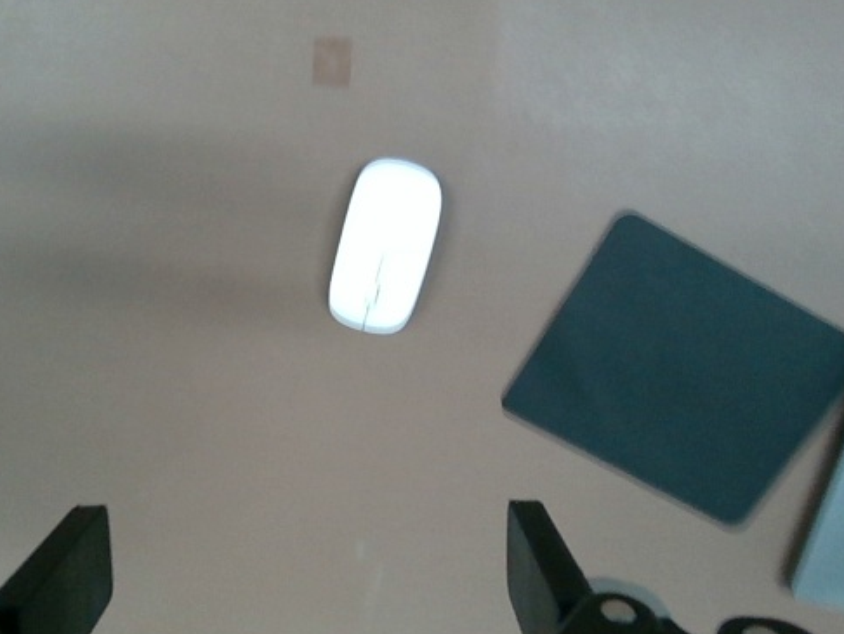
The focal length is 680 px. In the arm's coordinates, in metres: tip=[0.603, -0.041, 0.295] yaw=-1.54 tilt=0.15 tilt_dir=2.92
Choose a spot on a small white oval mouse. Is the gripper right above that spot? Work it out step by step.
Small white oval mouse: at (393, 214)
Where the gripper would land: (354, 256)
Offset right in the picture ≈ 0.025 m
Offset up in the picture ≈ 0.026 m
Picture right, in the arm's axes = (cos(yaw), sin(yaw)) = (cos(-1.54), sin(-1.54)) = (0.031, -1.000)
Picture up, in the arm's axes = (-sin(yaw), cos(yaw)) = (1.000, 0.031)
Move = offset right · picture right + offset up · picture up = 0.025 · (0.031, -1.000) + 0.026 · (1.000, 0.031) = (0.027, -0.024) m
New position = tip + move = (0.603, -0.041) + (0.027, -0.024) = (0.630, -0.065) m
Distance to move = √(0.027² + (-0.024)²) = 0.036 m
Lined up (within 0.02 m)? 0.036 ≥ 0.02, so no
